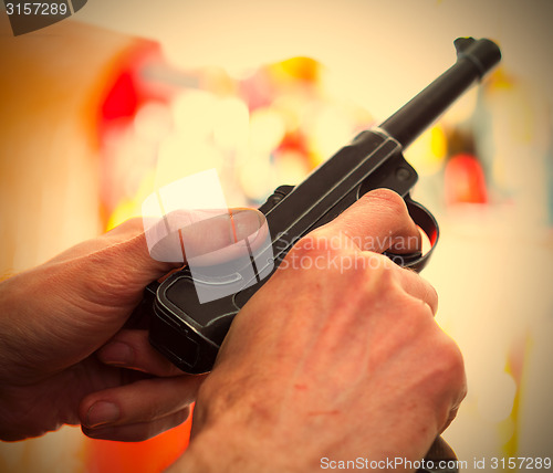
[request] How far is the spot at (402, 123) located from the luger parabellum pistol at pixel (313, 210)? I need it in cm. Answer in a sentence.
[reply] It comes to 7.4 centimetres.
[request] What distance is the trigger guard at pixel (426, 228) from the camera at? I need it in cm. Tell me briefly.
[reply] Depth: 32.6 centimetres.
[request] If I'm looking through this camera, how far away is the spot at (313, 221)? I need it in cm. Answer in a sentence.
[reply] Its depth is about 28.8 centimetres.
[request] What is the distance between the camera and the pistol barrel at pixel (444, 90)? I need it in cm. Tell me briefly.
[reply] 34.8 centimetres.
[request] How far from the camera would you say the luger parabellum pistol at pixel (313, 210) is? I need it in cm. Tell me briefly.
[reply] Approximately 29.1 centimetres.
